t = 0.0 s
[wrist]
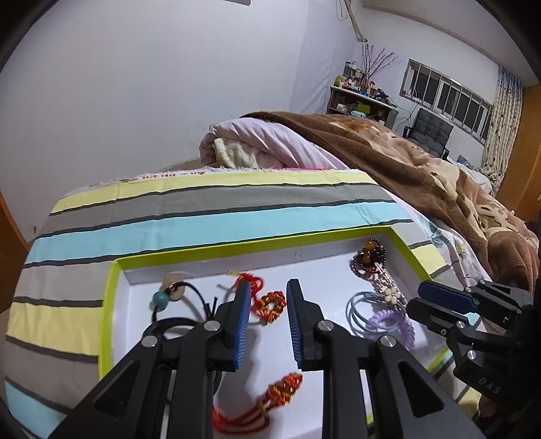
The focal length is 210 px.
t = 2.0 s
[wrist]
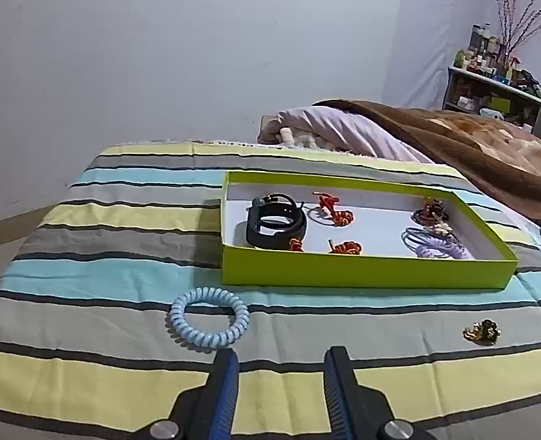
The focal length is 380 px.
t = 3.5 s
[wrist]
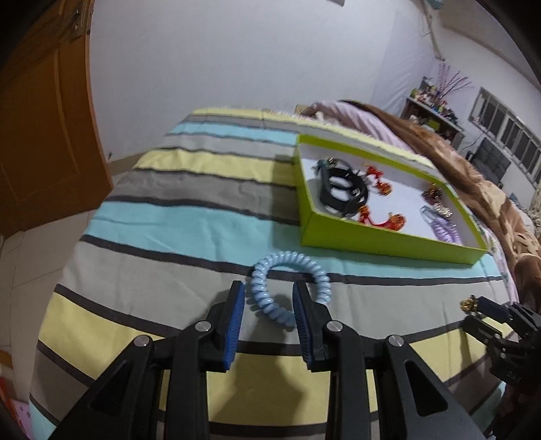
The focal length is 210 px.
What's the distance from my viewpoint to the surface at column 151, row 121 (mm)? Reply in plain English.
Close to 908 millimetres.
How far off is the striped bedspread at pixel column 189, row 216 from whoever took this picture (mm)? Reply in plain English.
159 millimetres.
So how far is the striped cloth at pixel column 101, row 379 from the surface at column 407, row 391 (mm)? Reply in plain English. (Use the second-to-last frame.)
About 188 millimetres apart.
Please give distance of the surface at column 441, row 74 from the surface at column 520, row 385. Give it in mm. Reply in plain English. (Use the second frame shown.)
Roughly 2496 millimetres in a straight line.
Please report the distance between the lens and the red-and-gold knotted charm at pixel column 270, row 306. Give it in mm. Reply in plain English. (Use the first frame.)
Maybe 156 millimetres.
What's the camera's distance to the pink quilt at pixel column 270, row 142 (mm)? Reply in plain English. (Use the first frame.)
It's about 493 millimetres away.
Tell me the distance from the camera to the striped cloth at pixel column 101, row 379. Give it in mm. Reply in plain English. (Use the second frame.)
Roughly 189 millimetres.
